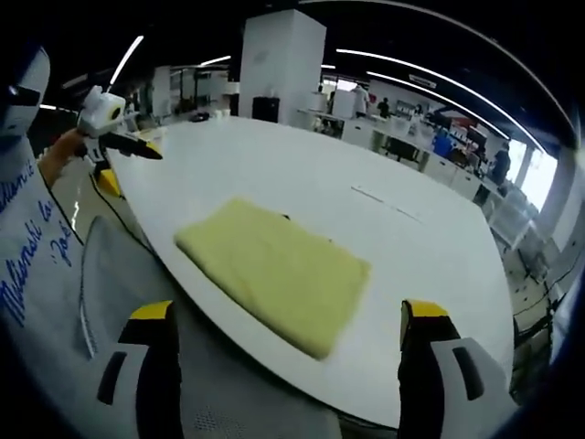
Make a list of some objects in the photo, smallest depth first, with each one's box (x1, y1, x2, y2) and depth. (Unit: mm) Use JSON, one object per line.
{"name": "yellow folded cloth", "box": [175, 198, 370, 359], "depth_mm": 314}
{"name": "white cabinet", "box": [423, 154, 457, 187], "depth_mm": 1729}
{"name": "white cabinet", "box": [341, 120, 374, 149], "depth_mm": 2203}

